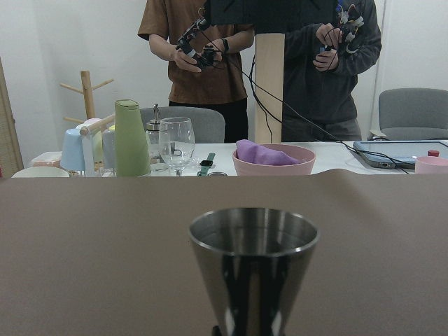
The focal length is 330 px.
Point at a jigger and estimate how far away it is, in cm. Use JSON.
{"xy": [254, 274], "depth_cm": 17.6}
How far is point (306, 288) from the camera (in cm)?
30.5
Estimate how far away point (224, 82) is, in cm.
153.0
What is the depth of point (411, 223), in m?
0.419
